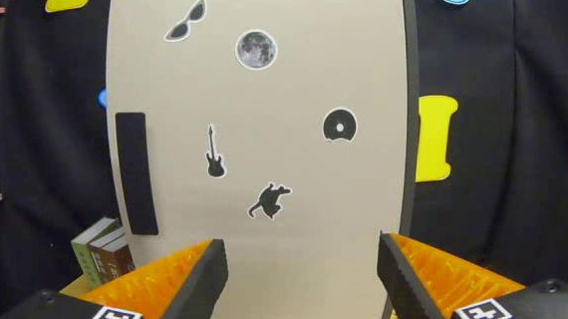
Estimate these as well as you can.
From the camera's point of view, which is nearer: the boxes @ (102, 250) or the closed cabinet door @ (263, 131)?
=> closed cabinet door
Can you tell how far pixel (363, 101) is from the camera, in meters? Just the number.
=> 0.360
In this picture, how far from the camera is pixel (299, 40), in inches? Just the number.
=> 12.9
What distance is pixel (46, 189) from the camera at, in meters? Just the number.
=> 0.850
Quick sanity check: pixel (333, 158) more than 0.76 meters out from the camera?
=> No
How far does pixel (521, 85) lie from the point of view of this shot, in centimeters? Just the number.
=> 88.1
